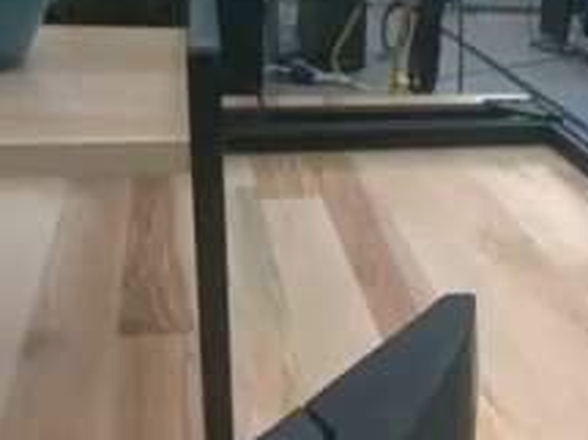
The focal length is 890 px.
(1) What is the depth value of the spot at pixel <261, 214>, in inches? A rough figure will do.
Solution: 24in.
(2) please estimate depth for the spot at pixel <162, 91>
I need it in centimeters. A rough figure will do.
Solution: 36cm.
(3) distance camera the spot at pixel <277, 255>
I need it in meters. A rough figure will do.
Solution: 0.56m.
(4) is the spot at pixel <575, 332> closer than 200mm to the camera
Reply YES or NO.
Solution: NO.
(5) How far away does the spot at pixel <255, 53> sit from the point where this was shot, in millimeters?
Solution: 1009mm.
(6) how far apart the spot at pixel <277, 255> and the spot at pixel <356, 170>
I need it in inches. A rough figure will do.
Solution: 6in.
